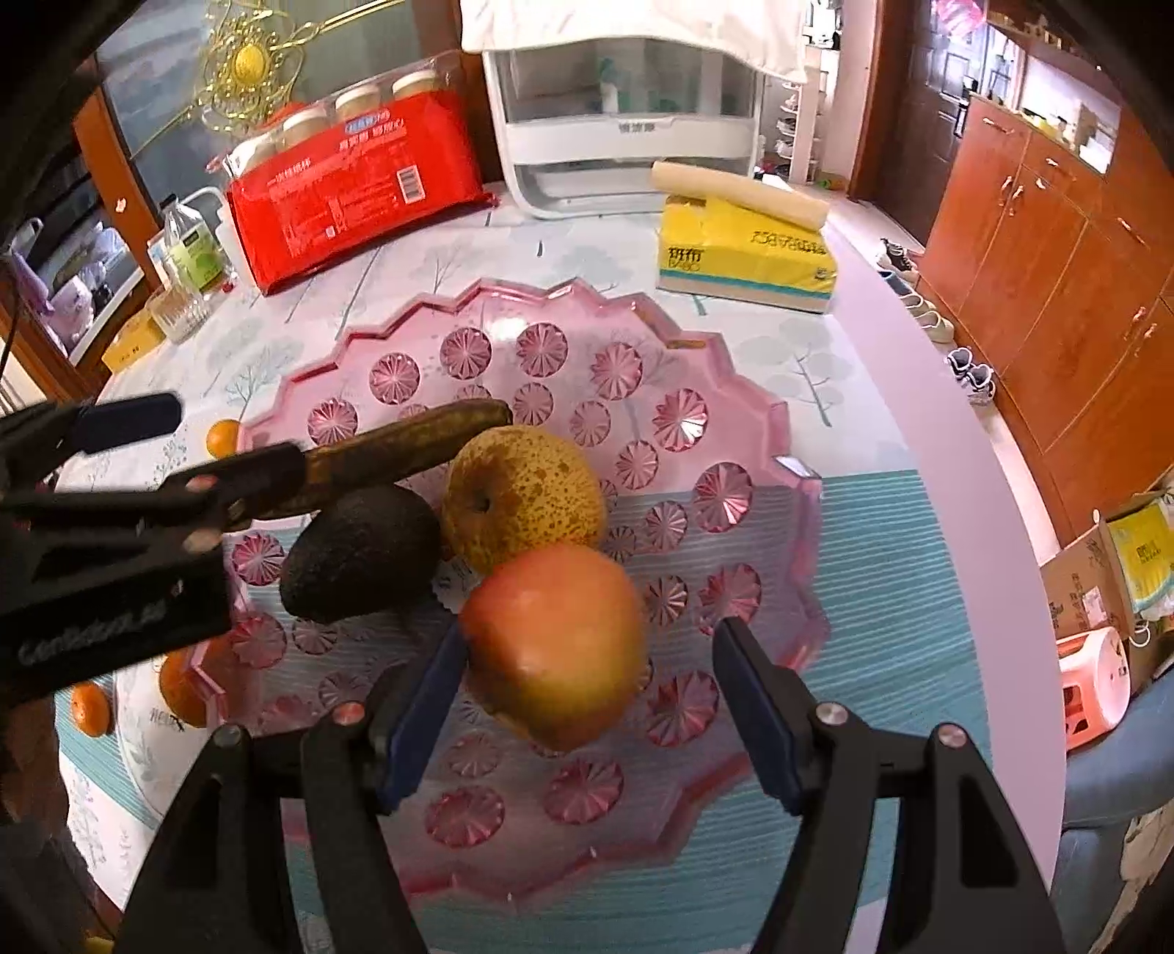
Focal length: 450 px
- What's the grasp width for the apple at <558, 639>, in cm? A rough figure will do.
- 6 cm
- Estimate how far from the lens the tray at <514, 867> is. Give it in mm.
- Somewhere near 98 mm.
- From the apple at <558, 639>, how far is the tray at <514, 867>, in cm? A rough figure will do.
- ~7 cm
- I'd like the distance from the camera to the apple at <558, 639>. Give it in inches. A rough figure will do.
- Around 4 in.
